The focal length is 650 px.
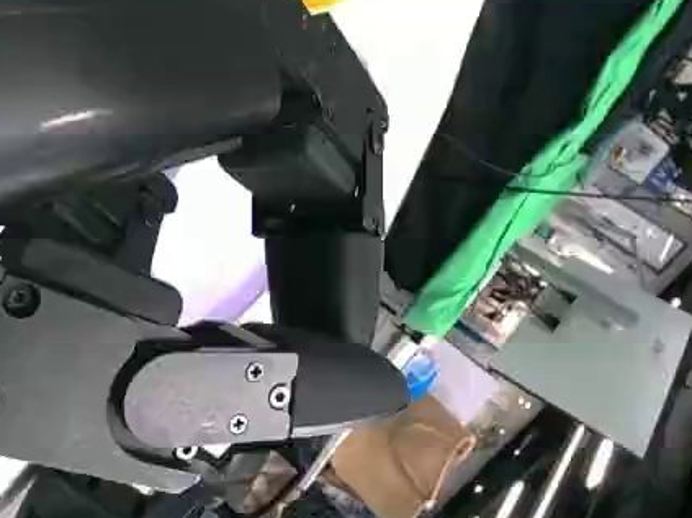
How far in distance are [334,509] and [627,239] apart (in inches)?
177.69

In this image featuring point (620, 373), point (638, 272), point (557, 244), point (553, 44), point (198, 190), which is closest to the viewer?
point (198, 190)

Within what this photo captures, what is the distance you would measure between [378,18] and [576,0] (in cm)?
45.9

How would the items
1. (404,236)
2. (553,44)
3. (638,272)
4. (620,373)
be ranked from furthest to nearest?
(638,272)
(620,373)
(404,236)
(553,44)

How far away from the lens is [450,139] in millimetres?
919

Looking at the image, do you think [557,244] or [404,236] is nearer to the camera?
[404,236]

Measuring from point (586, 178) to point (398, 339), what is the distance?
0.590 metres

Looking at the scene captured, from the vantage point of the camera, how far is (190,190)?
12.33 inches

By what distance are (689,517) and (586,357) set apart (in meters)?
3.054

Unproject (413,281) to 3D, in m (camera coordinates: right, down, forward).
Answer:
(0.107, 0.038, 1.061)

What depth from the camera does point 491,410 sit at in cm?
626.6

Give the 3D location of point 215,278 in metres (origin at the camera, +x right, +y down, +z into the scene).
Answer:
(-0.081, 0.012, 0.394)

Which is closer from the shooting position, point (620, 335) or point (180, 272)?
point (180, 272)

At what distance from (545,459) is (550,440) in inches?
8.66

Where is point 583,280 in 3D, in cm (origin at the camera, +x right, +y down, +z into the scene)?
(55.7, 5.2, 156.9)

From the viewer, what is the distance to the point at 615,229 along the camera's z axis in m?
5.548

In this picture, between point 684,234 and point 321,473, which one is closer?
point 321,473

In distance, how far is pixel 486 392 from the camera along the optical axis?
256.09 inches

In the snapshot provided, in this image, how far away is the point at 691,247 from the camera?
593.8 cm

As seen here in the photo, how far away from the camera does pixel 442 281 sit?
1.024 metres

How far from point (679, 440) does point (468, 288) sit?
3.979m

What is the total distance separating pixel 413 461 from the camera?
4.670ft

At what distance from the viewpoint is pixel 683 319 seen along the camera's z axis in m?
1.576
